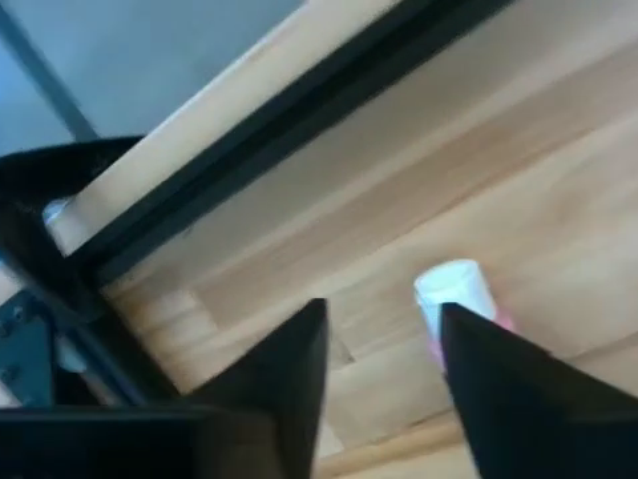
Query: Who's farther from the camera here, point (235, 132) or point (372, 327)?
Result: point (372, 327)
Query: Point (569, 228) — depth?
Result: roughly 158 mm
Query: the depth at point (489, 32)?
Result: roughly 145 mm
